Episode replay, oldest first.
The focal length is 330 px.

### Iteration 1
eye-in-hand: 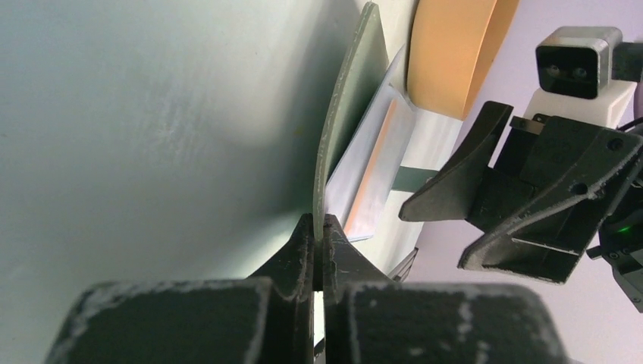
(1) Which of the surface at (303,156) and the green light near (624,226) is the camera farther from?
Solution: The green light near (624,226).
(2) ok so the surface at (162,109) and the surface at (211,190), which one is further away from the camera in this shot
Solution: The surface at (211,190).
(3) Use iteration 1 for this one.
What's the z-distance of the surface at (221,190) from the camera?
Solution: Approximately 10.3 cm.

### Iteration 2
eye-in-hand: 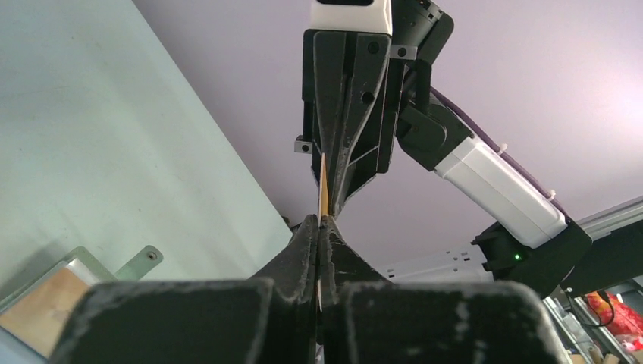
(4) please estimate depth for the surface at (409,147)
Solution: Approximately 31.9 cm.
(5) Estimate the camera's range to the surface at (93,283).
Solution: Approximately 29.0 cm.

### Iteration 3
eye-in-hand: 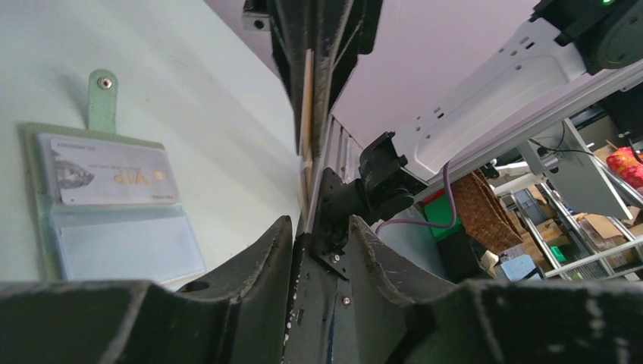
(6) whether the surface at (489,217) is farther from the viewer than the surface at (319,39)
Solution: Yes.
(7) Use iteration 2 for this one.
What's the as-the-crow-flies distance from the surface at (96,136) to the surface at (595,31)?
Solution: Approximately 80.5 cm.

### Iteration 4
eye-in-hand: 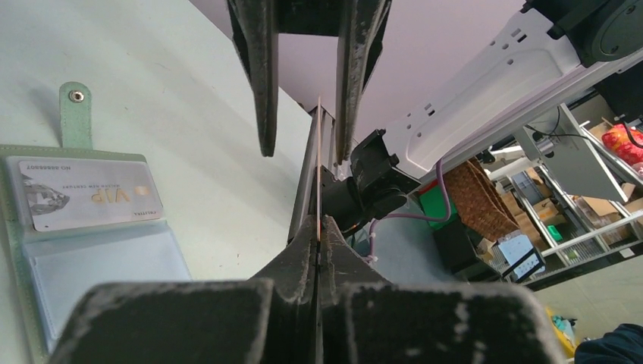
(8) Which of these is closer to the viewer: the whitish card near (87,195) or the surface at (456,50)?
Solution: The whitish card near (87,195).
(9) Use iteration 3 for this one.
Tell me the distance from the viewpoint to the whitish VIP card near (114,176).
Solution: Approximately 25.1 cm.
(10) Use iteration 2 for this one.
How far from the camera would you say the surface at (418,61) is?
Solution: Approximately 29.6 cm.
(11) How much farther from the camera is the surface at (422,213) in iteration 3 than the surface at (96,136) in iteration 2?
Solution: 43.9 cm.
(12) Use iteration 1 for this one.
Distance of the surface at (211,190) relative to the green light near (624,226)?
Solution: Approximately 34.1 cm.
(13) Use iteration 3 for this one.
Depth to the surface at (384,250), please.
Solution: Approximately 10.1 cm.
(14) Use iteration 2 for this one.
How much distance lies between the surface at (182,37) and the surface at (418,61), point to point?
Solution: Approximately 59.4 cm.
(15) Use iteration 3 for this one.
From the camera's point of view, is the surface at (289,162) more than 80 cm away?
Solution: No.
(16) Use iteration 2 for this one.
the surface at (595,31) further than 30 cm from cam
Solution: Yes.
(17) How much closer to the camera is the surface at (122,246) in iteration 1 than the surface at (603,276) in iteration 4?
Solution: 316.4 cm.
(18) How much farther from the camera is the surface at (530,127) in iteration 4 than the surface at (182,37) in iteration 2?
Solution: 14.3 cm.
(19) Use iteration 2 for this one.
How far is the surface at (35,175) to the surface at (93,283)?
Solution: Approximately 13.4 cm.
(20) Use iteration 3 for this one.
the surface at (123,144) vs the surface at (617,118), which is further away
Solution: The surface at (617,118).
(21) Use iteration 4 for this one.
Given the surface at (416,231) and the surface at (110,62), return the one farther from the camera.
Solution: The surface at (416,231).
